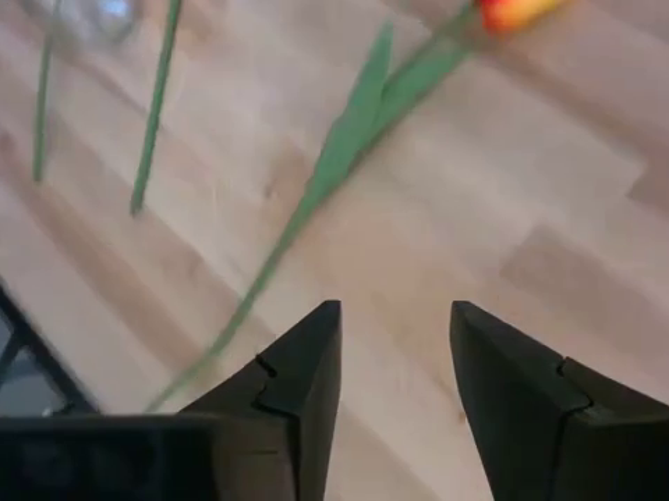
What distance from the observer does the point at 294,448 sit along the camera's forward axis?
0.064 m

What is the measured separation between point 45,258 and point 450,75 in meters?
0.321

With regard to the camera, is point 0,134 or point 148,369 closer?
point 148,369

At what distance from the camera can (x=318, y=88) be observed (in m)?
0.247

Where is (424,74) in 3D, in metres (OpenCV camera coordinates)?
(0.045, -0.087, 0.220)

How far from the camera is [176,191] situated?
0.294 metres

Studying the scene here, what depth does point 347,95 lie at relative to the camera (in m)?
0.239

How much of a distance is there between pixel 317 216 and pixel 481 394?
176 millimetres

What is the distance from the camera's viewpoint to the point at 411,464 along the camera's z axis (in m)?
0.225

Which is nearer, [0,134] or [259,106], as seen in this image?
[259,106]

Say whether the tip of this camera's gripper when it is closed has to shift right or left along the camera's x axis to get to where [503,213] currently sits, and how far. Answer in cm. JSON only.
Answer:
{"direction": "right", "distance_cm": 6.1}

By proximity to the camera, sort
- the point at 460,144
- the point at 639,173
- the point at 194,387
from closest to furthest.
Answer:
the point at 639,173 < the point at 460,144 < the point at 194,387

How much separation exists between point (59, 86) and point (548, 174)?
13.42 inches

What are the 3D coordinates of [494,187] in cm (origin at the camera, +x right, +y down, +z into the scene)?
(7.4, -3.0, 20.6)

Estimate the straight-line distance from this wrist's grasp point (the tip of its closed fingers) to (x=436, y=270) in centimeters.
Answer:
11.5

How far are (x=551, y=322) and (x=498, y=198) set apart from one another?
0.060 meters

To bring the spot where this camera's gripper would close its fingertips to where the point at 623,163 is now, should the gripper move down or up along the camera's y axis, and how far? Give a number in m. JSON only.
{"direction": "up", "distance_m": 0.054}

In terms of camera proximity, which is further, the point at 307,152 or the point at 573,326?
the point at 307,152

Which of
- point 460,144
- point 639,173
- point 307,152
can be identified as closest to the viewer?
point 639,173

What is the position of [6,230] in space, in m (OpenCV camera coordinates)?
(-0.261, -0.016, 0.375)

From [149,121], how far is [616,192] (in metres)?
0.275

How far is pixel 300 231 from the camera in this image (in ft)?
0.833

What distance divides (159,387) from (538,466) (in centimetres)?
28.7

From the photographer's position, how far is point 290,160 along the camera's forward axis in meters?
0.256

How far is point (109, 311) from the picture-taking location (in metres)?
0.326

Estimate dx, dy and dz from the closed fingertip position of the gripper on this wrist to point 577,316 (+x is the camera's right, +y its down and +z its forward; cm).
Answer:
(8.7, 1.1, 8.0)

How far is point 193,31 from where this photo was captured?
28.4 cm
